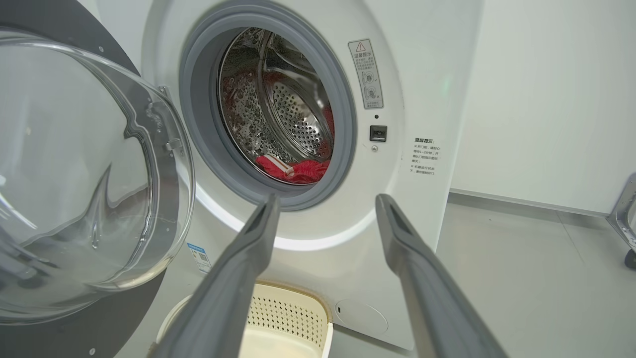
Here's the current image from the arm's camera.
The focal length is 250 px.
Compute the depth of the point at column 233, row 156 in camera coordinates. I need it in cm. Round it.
approximately 49 cm
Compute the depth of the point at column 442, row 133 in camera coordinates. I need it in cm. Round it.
approximately 26 cm
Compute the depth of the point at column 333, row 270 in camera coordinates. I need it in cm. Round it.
approximately 43 cm
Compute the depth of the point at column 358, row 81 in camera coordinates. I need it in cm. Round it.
approximately 28 cm
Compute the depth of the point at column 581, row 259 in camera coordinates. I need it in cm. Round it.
approximately 64 cm
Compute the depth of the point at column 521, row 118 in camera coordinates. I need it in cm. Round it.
approximately 68 cm
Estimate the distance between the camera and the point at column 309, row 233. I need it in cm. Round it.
approximately 43 cm
